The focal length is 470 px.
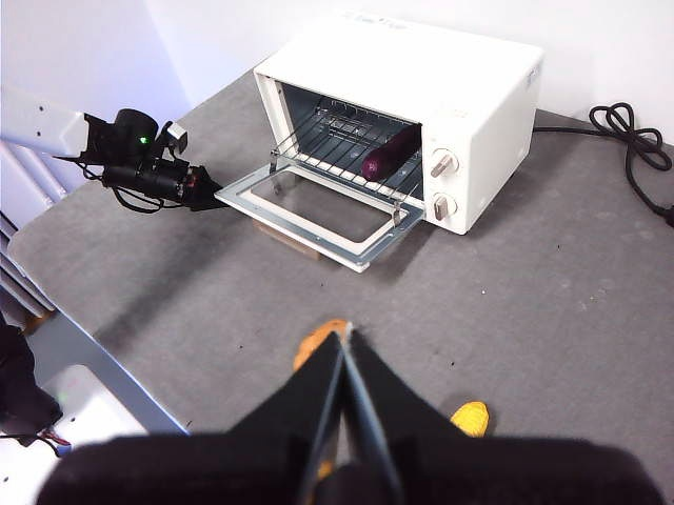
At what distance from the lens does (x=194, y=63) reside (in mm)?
1490

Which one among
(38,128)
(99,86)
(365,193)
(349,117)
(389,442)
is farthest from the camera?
(99,86)

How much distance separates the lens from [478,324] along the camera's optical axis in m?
0.608

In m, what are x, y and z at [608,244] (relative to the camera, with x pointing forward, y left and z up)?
(0.658, -0.362, 0.008)

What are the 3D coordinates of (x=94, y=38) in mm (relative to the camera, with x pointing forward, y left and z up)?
(1393, 734, 622)

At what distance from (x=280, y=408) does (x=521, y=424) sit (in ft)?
1.668

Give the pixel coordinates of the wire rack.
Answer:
(342, 140)

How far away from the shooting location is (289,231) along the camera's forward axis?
26.39 inches

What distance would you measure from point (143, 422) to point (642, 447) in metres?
0.568

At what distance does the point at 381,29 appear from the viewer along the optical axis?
0.718 meters

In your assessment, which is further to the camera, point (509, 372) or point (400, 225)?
point (400, 225)

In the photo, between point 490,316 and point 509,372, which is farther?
point 490,316

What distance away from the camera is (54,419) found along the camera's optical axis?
594mm

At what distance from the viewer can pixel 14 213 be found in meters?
1.441

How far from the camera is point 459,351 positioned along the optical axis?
588mm

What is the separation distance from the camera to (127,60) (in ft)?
4.895

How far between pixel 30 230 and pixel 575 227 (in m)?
0.907

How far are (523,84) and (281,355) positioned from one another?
0.470 metres

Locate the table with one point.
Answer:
(548, 285)
